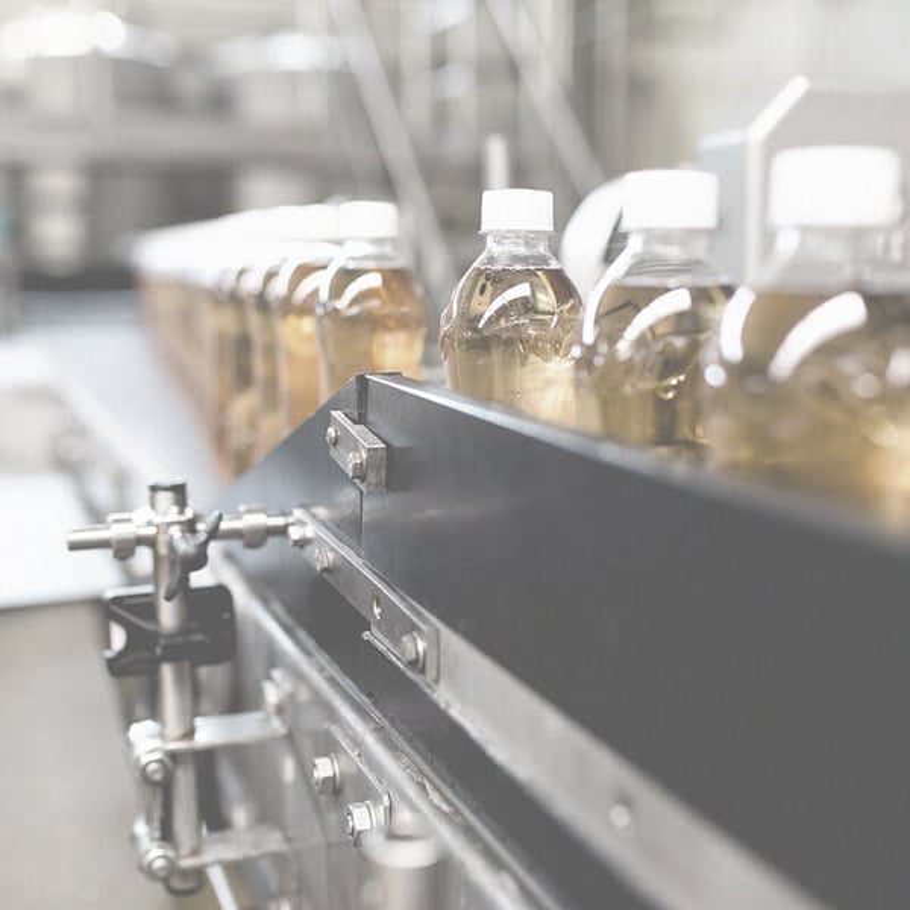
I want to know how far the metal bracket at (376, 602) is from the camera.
Close to 63.3 centimeters.
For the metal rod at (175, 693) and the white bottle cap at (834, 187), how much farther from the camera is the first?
Something like 25.9 centimeters.
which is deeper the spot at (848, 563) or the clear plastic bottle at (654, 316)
The farther one is the clear plastic bottle at (654, 316).
